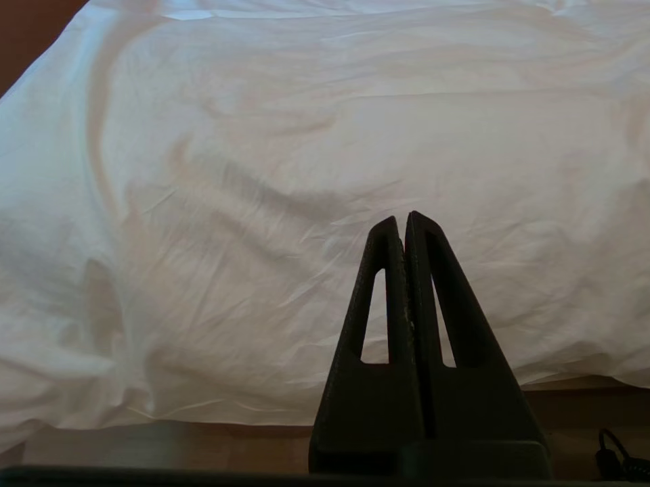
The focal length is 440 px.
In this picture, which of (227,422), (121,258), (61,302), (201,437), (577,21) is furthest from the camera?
(201,437)

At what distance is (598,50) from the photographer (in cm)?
44.3

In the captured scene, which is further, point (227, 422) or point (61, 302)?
point (227, 422)

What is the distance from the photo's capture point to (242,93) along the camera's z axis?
430mm

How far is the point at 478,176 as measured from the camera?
1.104 ft

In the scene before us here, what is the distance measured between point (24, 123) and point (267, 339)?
0.31 metres

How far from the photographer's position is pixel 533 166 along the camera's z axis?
13.08 inches

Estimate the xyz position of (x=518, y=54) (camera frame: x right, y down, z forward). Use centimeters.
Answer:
(20.2, -19.7, 44.6)

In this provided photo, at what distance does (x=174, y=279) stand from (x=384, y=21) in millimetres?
417

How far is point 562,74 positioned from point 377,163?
8.55 inches

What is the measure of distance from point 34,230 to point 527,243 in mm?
400

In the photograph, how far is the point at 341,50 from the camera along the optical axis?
1.632 ft

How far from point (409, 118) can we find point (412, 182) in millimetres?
70

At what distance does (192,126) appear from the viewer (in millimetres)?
397

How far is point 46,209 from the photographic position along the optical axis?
0.39 m

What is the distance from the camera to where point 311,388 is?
37.4 cm

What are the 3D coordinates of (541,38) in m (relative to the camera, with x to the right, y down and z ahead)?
(0.240, -0.228, 0.473)

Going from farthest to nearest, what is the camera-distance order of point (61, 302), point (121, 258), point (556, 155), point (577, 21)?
point (577, 21) → point (61, 302) → point (121, 258) → point (556, 155)

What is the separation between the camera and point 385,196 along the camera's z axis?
1.131 feet

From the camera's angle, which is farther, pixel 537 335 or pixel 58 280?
pixel 58 280

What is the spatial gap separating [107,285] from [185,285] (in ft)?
0.22

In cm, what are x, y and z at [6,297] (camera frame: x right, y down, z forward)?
(-27.6, 4.7, 40.9)

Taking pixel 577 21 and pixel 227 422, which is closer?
pixel 227 422
